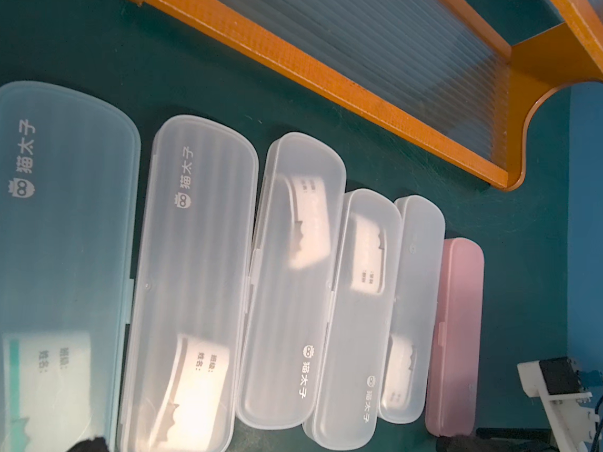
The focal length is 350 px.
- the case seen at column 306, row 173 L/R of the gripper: Right.
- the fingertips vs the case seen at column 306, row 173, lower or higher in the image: Lower.
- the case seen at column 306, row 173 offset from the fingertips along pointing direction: 0.212 m.
